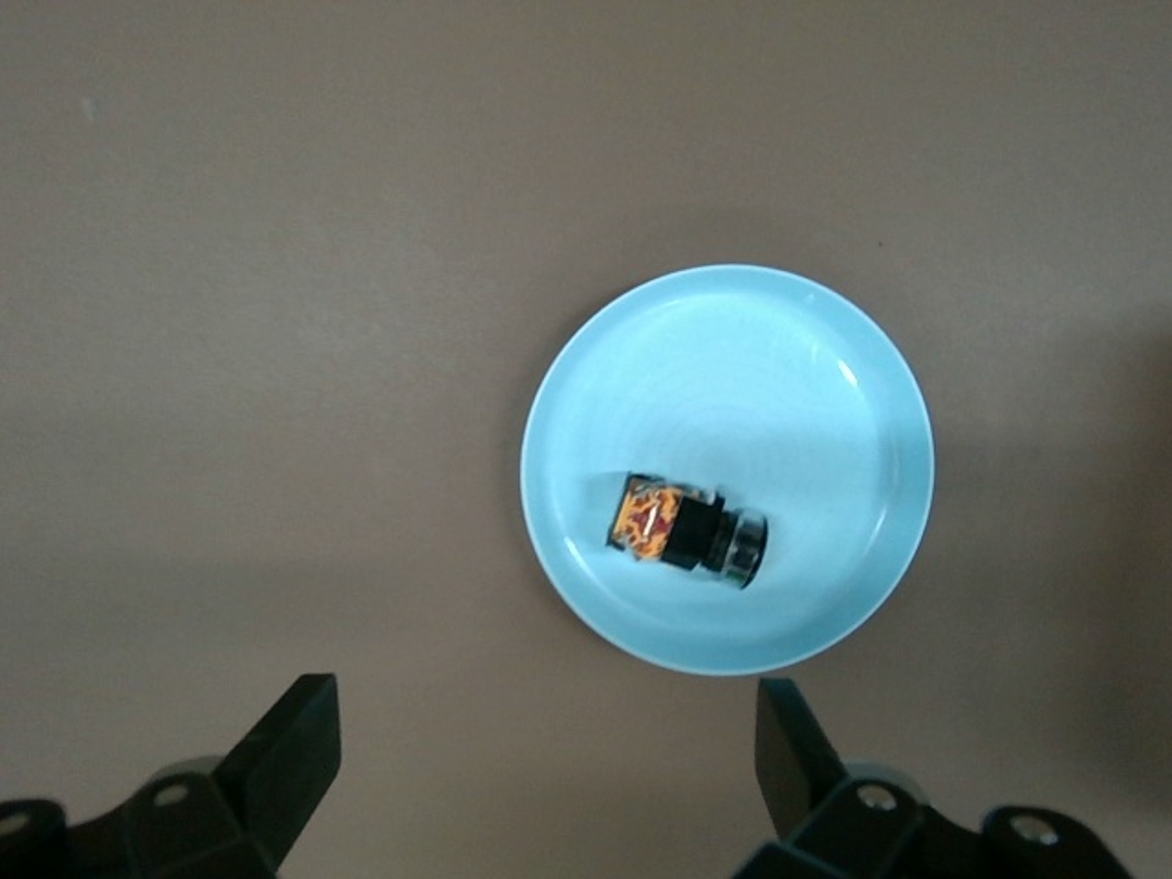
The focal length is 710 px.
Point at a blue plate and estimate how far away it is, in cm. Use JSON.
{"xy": [738, 379], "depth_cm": 33.0}
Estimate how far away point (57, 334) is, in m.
0.33
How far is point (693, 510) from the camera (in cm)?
30.7
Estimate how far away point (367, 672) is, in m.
0.34
